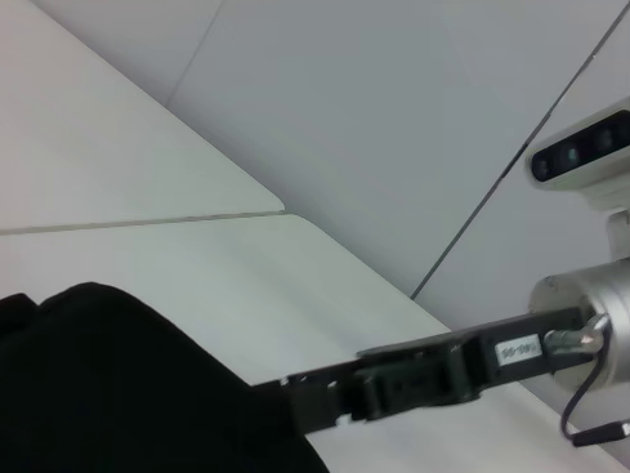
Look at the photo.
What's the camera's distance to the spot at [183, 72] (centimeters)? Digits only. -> 96.5
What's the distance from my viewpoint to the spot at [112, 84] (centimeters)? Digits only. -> 90.5
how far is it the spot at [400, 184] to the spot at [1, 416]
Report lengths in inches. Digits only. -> 24.3
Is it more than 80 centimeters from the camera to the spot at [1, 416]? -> no
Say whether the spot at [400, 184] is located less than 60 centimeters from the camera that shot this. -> no
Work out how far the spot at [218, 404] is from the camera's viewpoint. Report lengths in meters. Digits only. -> 0.404
